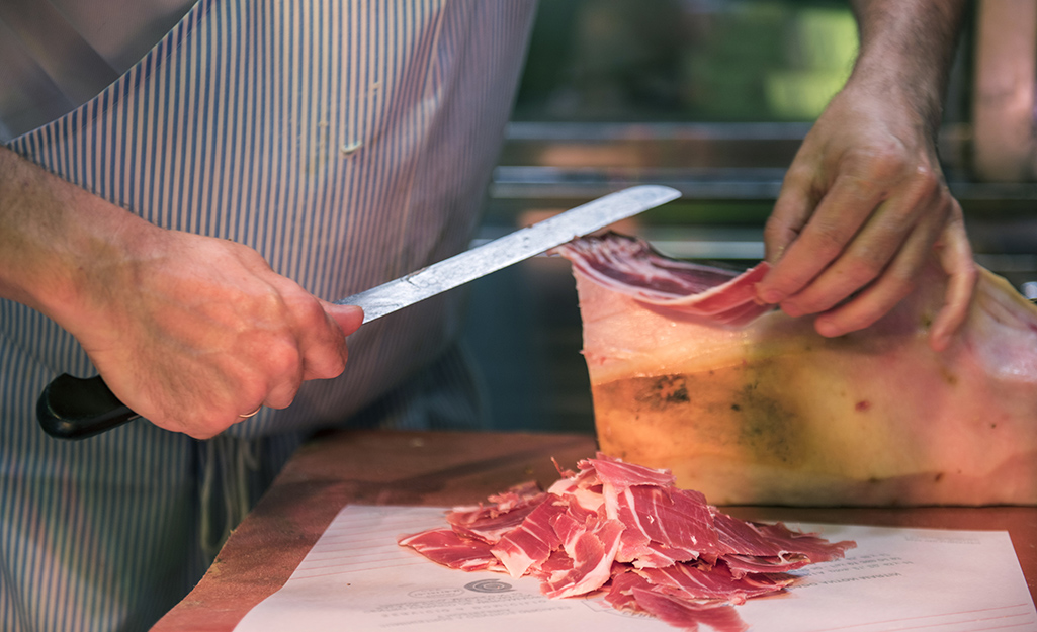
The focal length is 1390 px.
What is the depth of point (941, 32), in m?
0.828
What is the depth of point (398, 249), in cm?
82.5
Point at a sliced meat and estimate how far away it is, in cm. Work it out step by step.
Pixel: (667, 279)
Edges: (556, 250), (773, 307)
Apparent size = sqrt((773 - 556)^2 + (307 - 250)^2) = 224 px
Physical size: about 13.0 cm
Depth = focal length * physical size / apparent size = 1390 * 13.0 / 224 = 80.7 cm
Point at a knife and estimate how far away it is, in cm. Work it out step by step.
Pixel: (400, 293)
Edges: (41, 423), (674, 190)
Apparent size = sqrt((674 - 41)^2 + (423 - 190)^2) = 675 px
Physical size: about 36.6 cm
Depth = focal length * physical size / apparent size = 1390 * 36.6 / 675 = 75.4 cm
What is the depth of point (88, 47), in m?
0.740
